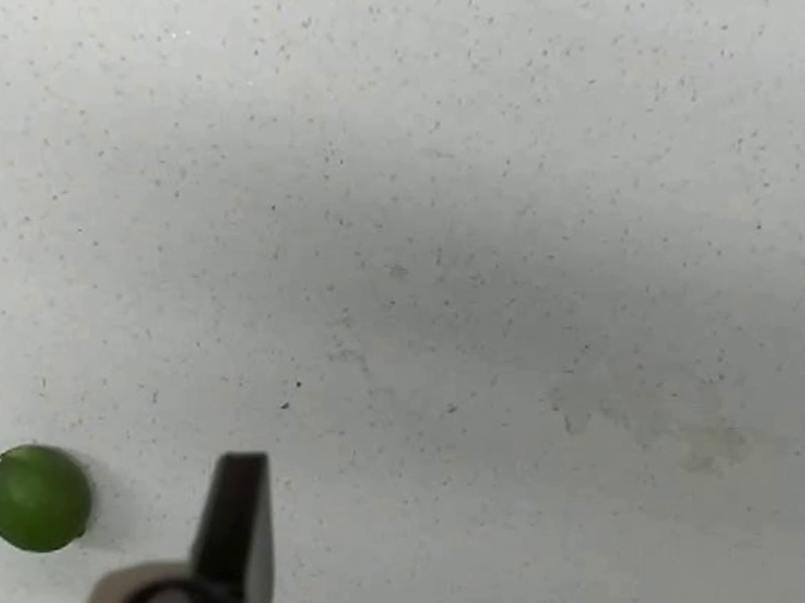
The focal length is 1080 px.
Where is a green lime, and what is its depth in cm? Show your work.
Position in the image: (36, 499)
Edge pixels: (37, 444), (37, 553)
Apparent size = 553 - 444 = 109 px
Physical size ≈ 6.3 cm
Distance = focal length * physical size / apparent size = 1080 * 6.3 / 109 = 62.4 cm
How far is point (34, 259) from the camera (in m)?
0.61
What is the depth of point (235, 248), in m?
0.62
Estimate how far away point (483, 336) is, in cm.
65.1
